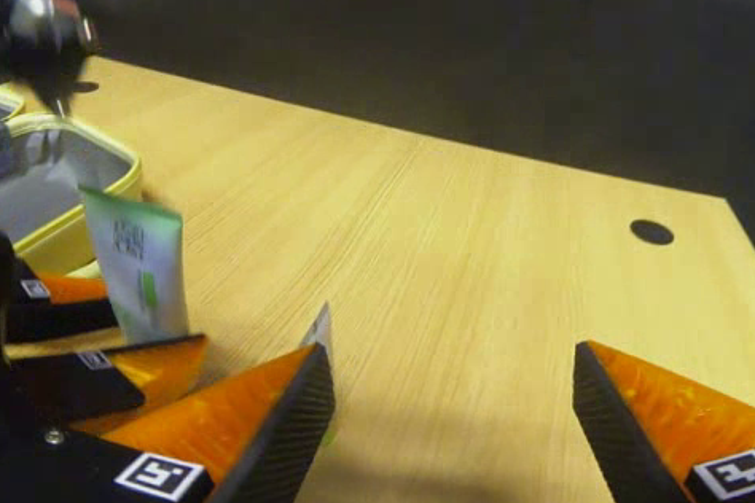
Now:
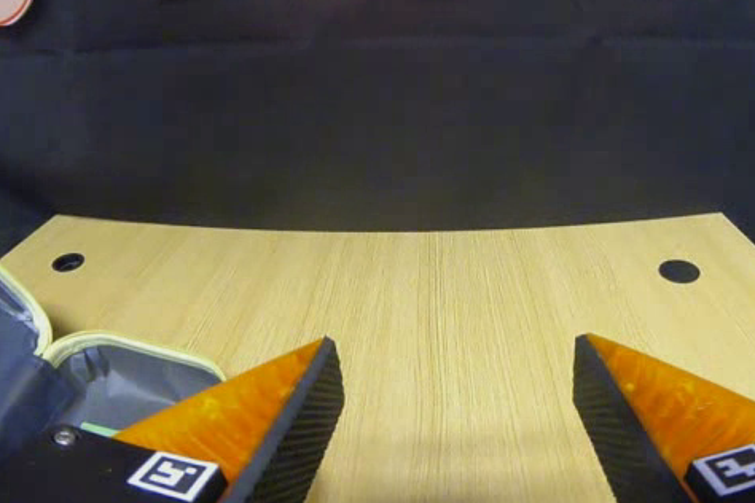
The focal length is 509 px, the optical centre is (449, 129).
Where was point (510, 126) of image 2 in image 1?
[508, 33]
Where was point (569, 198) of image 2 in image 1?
[556, 127]
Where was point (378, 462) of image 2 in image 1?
[226, 288]
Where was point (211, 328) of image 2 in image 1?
[167, 154]
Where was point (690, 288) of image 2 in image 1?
[656, 251]
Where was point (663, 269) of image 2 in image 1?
[635, 226]
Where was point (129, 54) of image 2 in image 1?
out of view
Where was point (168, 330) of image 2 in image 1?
[131, 148]
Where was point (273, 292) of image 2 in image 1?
[239, 140]
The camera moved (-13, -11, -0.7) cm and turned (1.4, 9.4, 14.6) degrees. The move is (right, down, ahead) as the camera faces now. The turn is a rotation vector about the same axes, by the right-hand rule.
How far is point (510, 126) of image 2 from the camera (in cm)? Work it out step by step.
Same point in image 1: (508, 33)
Lens distortion: too large to triangulate
Depth by eye ~ 59.1 cm
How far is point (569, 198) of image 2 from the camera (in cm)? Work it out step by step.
Same point in image 1: (556, 127)
Lens distortion: too large to triangulate
Depth by eye ~ 65.0 cm
